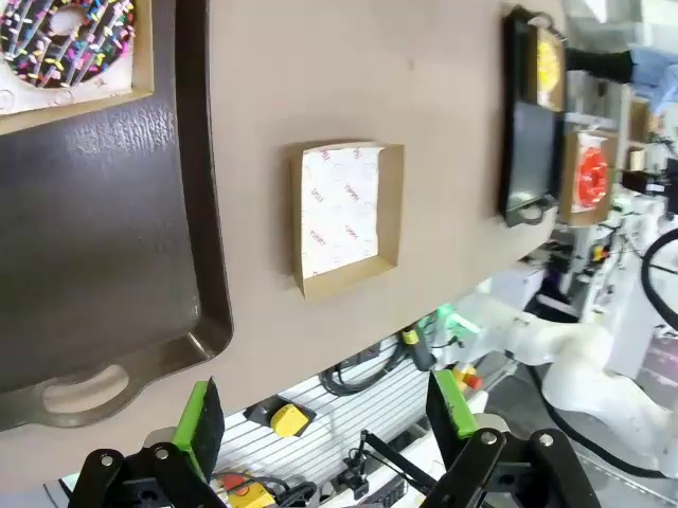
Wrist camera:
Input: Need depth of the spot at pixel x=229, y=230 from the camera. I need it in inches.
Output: About 12.9 inches.
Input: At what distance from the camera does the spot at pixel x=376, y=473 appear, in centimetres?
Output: About 83.8 centimetres.
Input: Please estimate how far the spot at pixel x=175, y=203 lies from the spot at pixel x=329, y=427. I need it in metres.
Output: About 0.629 metres.
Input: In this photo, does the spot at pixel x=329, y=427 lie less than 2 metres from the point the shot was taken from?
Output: Yes.
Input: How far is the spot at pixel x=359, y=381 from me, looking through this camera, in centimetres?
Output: About 77.9 centimetres.
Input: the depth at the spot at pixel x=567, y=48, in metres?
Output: About 0.618 metres.
